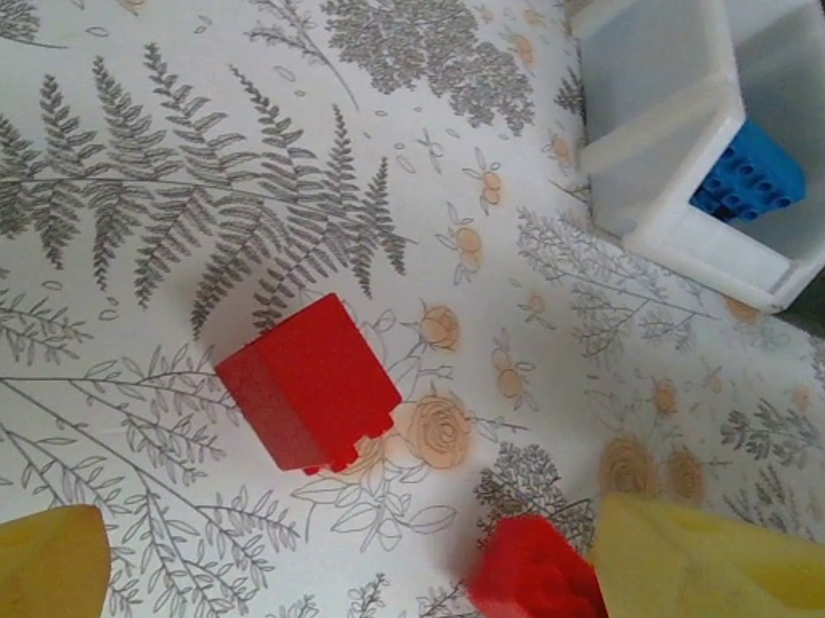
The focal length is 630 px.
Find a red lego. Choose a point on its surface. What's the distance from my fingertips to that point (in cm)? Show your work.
Where the fingertips would meet: pixel (351, 531), depth ≈ 9.4 cm
Red lego: pixel (310, 386), depth ≈ 17.0 cm
Ahead = object depth − fingertip depth = 17.0 − 9.4 = 7.6 cm
Right of the fingertips ≈ -1.0 cm
Down from the fingertips ≈ -1.2 cm
Distance = √(ahead² + right² + down²) = √(7.6² + (-1.0)² + (-1.2)²) = 7.8 cm
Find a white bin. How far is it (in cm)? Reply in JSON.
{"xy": [707, 32], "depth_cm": 26.9}
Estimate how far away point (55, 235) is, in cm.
17.7
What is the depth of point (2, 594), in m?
0.068
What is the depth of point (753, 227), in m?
0.341
